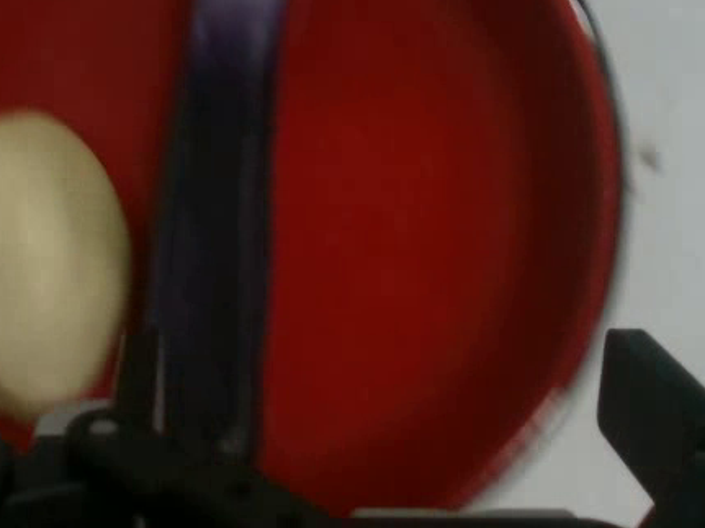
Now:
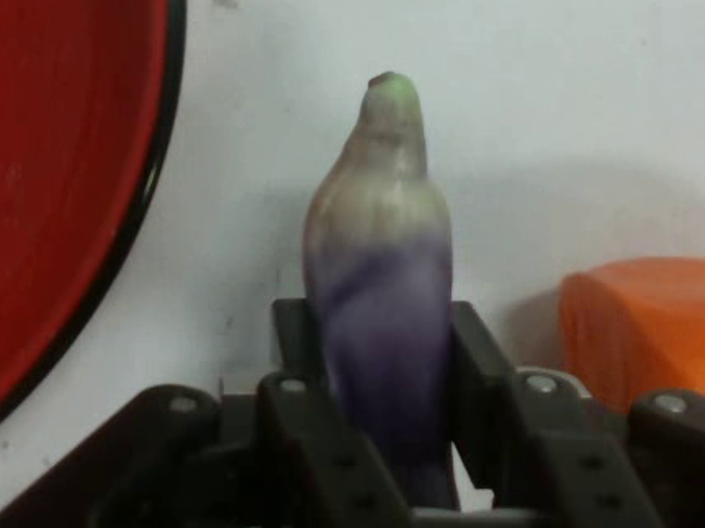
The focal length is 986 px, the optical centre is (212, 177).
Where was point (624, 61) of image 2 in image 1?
out of view
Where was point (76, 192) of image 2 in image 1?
[505, 315]
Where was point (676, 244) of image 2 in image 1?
out of view
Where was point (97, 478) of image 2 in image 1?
on the gripper
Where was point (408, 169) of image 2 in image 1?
out of view
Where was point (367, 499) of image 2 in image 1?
on the gripper
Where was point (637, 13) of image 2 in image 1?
out of view
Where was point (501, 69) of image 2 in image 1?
out of view
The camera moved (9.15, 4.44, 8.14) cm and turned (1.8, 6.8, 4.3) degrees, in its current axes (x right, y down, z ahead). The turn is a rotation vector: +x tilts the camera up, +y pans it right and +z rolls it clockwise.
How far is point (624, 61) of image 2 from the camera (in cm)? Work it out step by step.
Same point in image 1: out of view, so can't triangulate
Depth ≈ 23.9 cm
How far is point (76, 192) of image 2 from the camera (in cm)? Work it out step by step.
Same point in image 1: (505, 315)
Lens distortion: small
With the camera's turn undone = (505, 315) rotated by (-1.8, -6.8, -4.3) degrees = (393, 325)
Disparity in x = 393 - 76 = 317 px
Pixels from centre = 393 - 212 = 181 px
Depth = (focal length · move right - pixels from centre · move ahead) / disparity = (986 · 9.15 - 181 · 8.14) / 317 = (9021.9 - 1473.34) / 317 = 7548.56 / 317 = 23.8 cm
